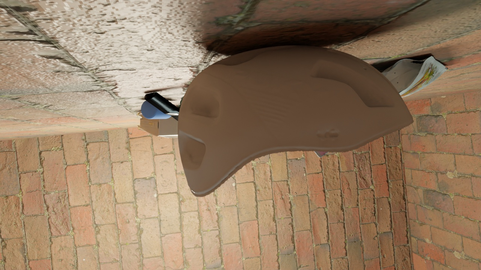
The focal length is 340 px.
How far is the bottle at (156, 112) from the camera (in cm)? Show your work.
Opposite edges: (142, 102), (168, 118)
Physical size: about 7.9 cm
Apparent size = sqrt((168 - 142)^2 + (118 - 102)^2) = 31 px
Depth = focal length * physical size / apparent size = 340 * 7.9 / 31 = 86.6 cm
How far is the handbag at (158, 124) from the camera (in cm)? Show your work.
Opposite edges: (138, 125), (177, 129)
Physical size: about 14.1 cm
Apparent size = sqrt((177 - 138)^2 + (129 - 125)^2) = 39 px
Depth = focal length * physical size / apparent size = 340 * 14.1 / 39 = 122.9 cm
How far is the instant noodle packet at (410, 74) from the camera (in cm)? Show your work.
Opposite edges: (394, 86), (435, 58)
Physical size: about 10.6 cm
Apparent size = sqrt((435 - 394)^2 + (86 - 58)^2) = 50 px
Depth = focal length * physical size / apparent size = 340 * 10.6 / 50 = 72.1 cm
